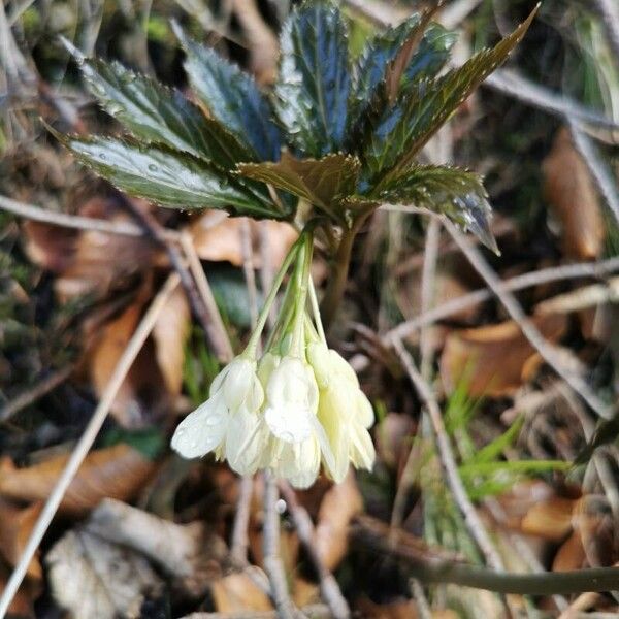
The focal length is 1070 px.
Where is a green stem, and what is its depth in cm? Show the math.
Pixel: (271, 298)
Edge pixels: (247, 354), (301, 235)
Span in the image = √((301 − 247)² + (354 − 235)²) = 131 px
Physical span ≈ 2.1 cm
Depth = focal length × physical span / span in the image = 1070 × 2.1 / 131 = 17.2 cm
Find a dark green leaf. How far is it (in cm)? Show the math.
Pixel: (166, 175)
Edge pixels: (57, 136), (275, 213)
Span in the image = √((275 − 57)² + (213 − 136)²) = 231 px
Physical span ≈ 3.8 cm
Depth = focal length × physical span / span in the image = 1070 × 3.8 / 231 = 17.6 cm
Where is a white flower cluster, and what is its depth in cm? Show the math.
Pixel: (286, 397)
Edge pixels: (267, 467), (311, 238)
Span in the image = √((311 − 267)² + (467 − 238)²) = 233 px
Physical span ≈ 3.7 cm
Depth = focal length × physical span / span in the image = 1070 × 3.7 / 233 = 17.0 cm
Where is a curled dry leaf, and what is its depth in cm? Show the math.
Pixel: (163, 543)
Edge pixels: (94, 511), (221, 571)
Span in the image = √((221 − 94)² + (571 − 511)²) = 140 px
Physical span ≈ 3.0 cm
Depth = focal length × physical span / span in the image = 1070 × 3.0 / 140 = 22.9 cm
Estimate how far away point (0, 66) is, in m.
0.28
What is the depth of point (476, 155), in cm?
28.9
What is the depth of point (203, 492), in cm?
23.7
